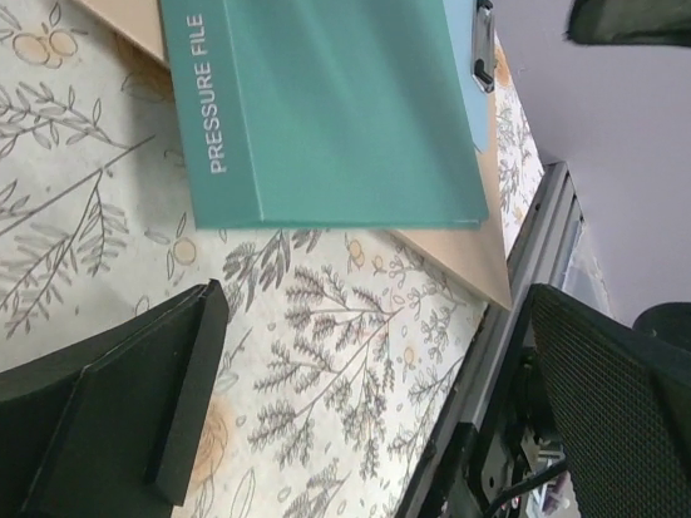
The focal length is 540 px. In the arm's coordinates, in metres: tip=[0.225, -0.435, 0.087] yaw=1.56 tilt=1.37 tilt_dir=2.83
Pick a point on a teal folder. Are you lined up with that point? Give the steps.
Teal folder: pixel (326, 138)
Going straight down, the gripper lands at: (198, 316)
Error right in the picture: about 0.030 m
Error up in the picture: about 0.074 m
Picture right, in the arm's axes = (cos(yaw), sin(yaw)) = (cos(1.56), sin(1.56)) = (0.011, 1.000)
Picture up, in the arm's axes = (-sin(yaw), cos(yaw)) = (-1.000, 0.011)
Move = error right * picture right + error up * picture up = 0.030 * (0.011, 1.000) + 0.074 * (-1.000, 0.011) = (-0.074, 0.031) m
Target = tip + move = (0.225, -0.435) + (-0.074, 0.031) = (0.151, -0.404) m
Length of the move = sqrt((-0.074)^2 + 0.031^2) = 0.080 m
Lined up (within 0.02 m)? 0.080 >= 0.02, so no
